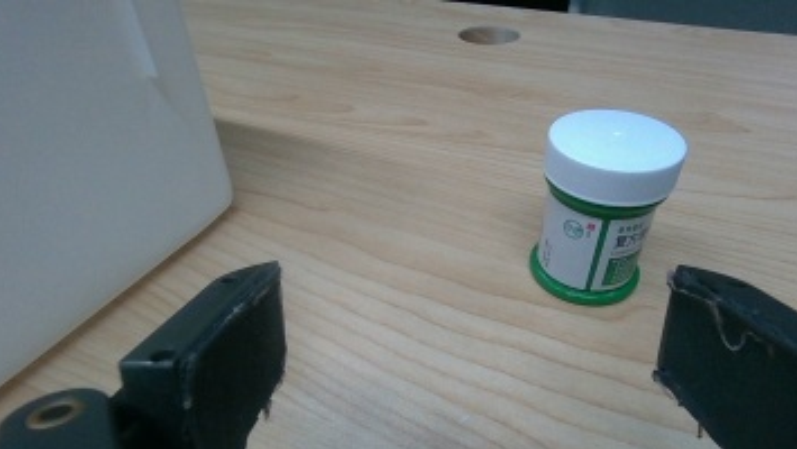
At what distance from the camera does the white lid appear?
It's 14 cm away.
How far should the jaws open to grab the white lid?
Close to 4 cm.
